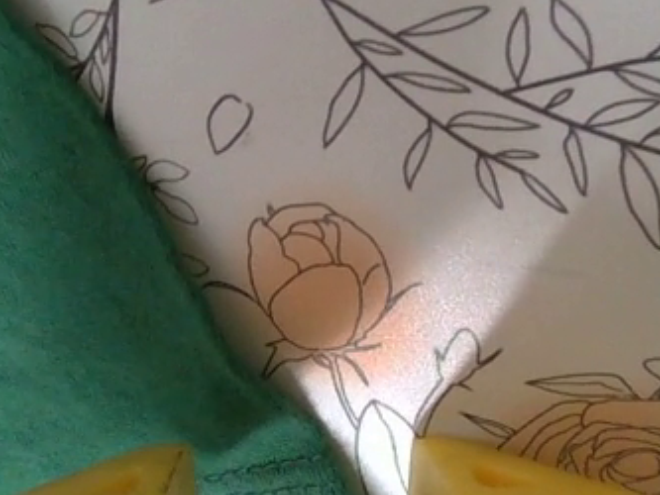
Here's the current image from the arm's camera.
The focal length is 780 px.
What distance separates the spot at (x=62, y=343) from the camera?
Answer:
approximately 98 mm
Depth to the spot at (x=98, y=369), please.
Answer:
approximately 99 mm
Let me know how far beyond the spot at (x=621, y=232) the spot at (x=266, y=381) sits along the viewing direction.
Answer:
approximately 24 mm
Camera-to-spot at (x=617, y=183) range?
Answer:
approximately 67 mm
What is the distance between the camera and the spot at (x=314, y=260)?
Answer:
approximately 81 mm
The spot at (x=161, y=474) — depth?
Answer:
approximately 82 mm
